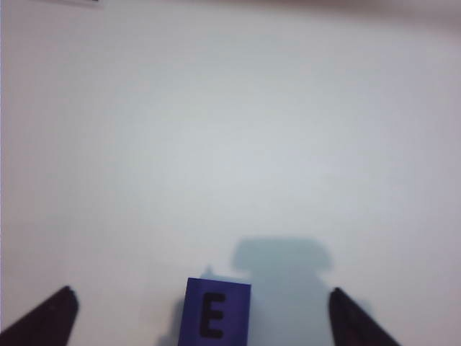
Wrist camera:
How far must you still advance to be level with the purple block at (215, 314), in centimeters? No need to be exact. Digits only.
10
